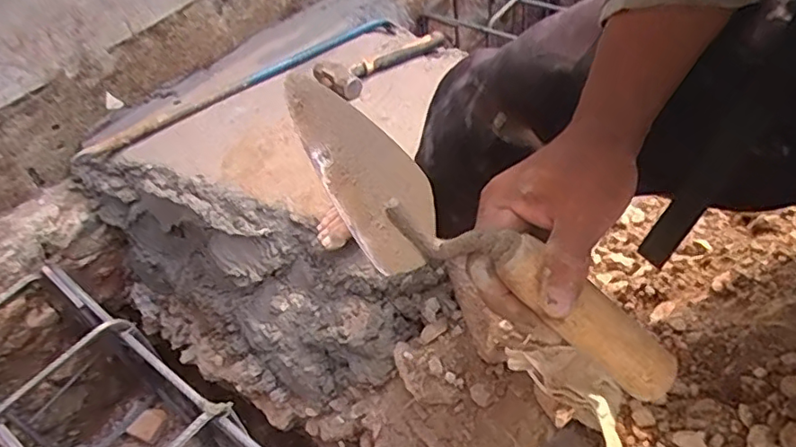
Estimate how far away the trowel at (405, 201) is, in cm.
32.6
